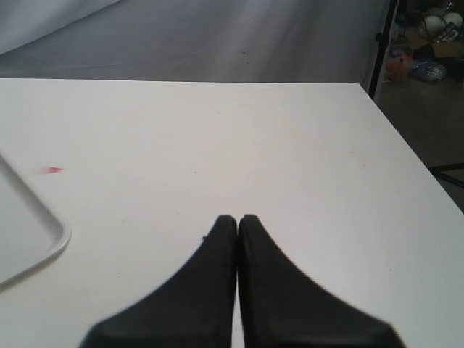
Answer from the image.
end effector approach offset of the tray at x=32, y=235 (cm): 22.8
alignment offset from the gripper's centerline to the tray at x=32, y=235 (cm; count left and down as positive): [20.6, 13.1]
